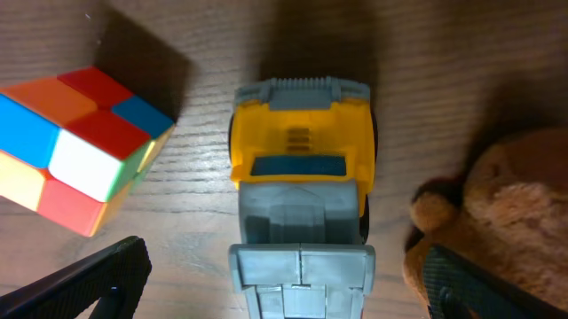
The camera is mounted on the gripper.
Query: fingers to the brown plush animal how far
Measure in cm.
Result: 8.9 centimeters
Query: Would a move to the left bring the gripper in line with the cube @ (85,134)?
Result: yes
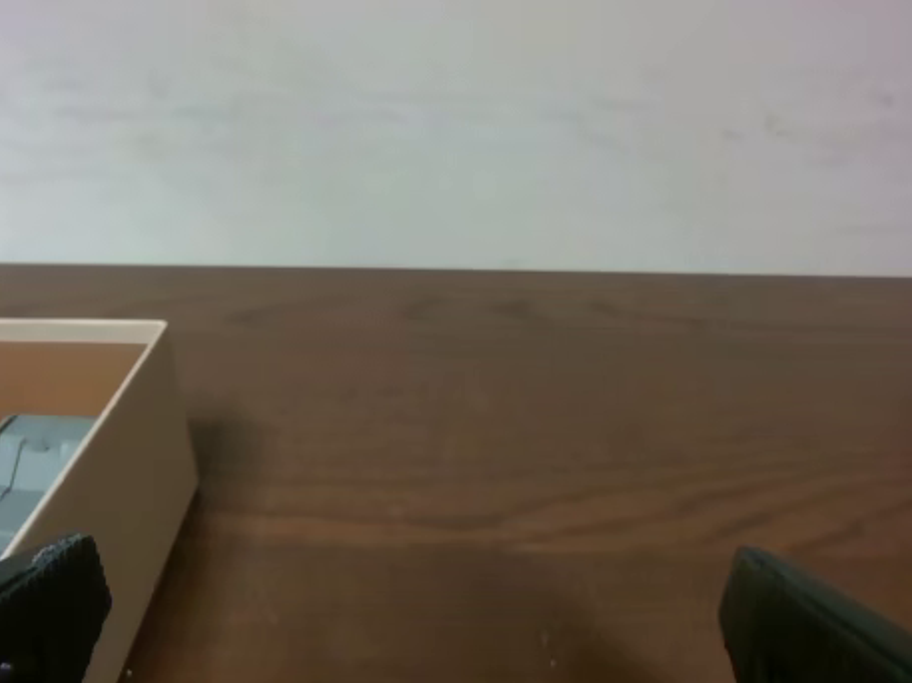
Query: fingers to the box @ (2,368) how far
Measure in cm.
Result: 29.2 centimeters
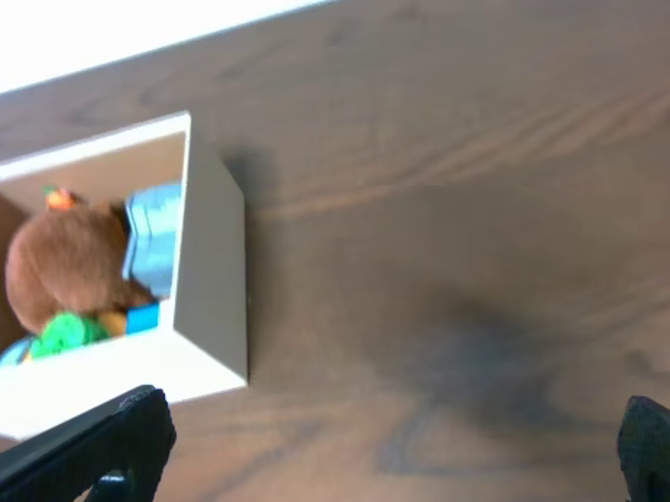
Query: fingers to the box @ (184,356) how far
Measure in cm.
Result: 22.4 centimeters
